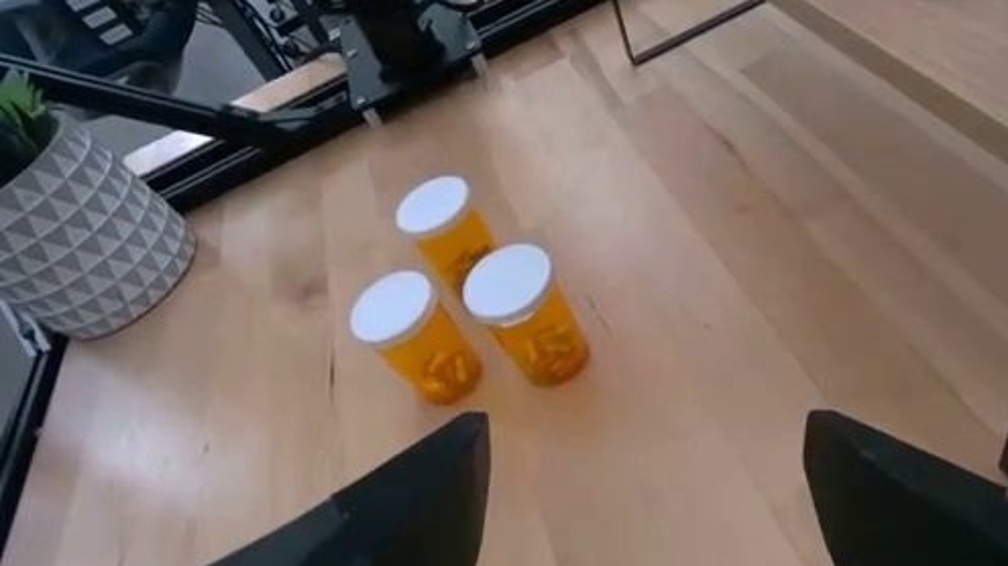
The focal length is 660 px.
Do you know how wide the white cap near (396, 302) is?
0.045 meters

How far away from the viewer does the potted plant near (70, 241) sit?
0.465 meters

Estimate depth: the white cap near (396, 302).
0.337 meters

